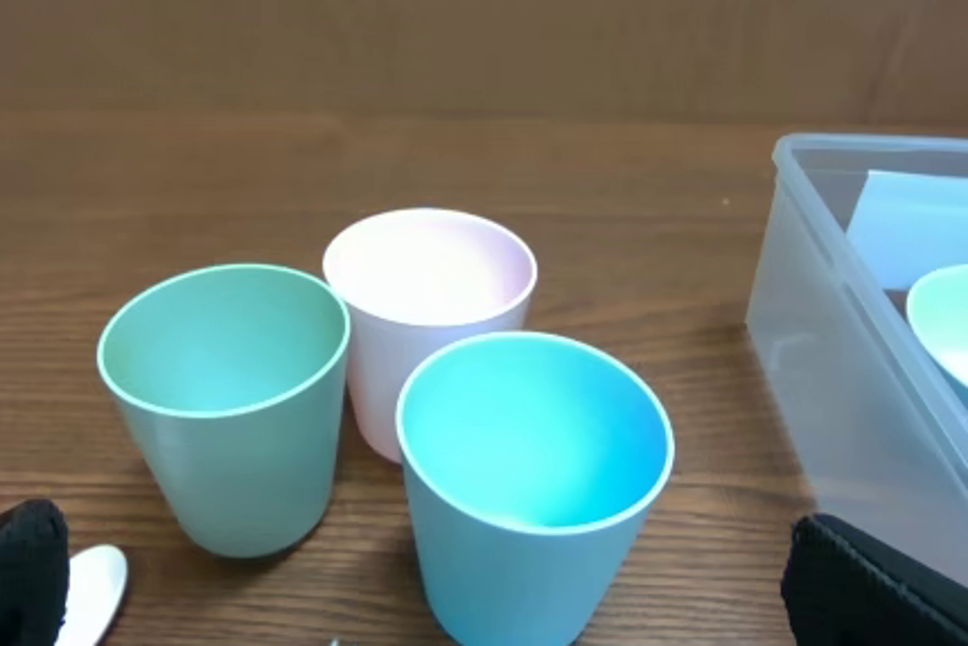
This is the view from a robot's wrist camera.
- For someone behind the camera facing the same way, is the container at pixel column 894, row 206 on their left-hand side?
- no
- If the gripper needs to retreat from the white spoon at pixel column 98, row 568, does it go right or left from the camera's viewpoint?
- right
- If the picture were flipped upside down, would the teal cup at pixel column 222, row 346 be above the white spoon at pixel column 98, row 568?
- no
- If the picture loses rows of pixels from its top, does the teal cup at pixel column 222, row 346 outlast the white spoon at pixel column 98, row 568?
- no
